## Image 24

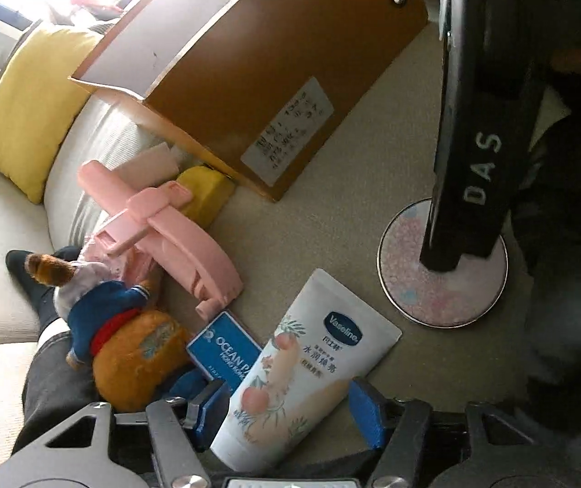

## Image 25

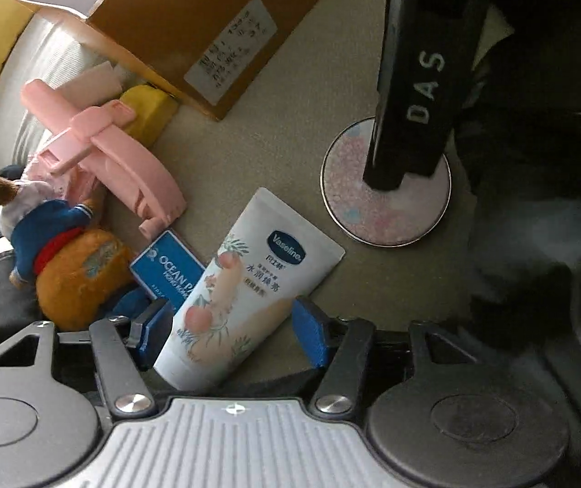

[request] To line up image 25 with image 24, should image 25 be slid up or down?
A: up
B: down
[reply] B
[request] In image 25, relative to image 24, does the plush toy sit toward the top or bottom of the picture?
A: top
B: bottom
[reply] A
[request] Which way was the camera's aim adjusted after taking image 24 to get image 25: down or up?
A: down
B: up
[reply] A
